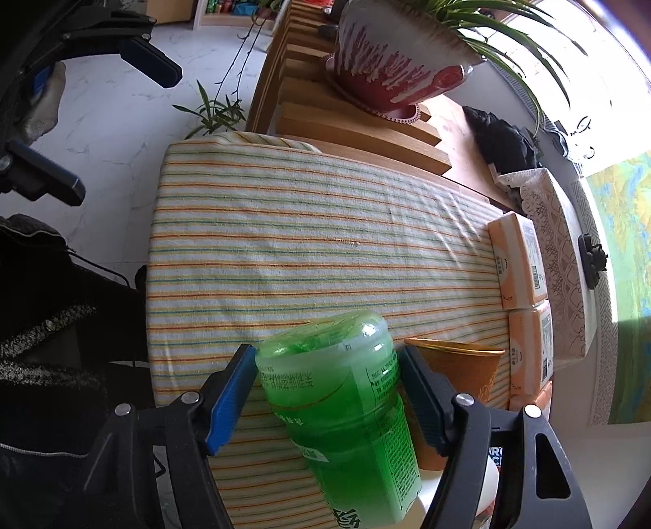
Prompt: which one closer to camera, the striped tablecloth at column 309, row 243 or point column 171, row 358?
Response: point column 171, row 358

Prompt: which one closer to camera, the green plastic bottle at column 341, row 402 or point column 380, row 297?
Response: green plastic bottle at column 341, row 402

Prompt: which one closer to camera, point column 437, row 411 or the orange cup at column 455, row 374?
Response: point column 437, row 411

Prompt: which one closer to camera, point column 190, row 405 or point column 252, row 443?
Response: point column 190, row 405

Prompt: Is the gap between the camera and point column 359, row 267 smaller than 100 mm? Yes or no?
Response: no

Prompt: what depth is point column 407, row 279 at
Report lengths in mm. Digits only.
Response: 191

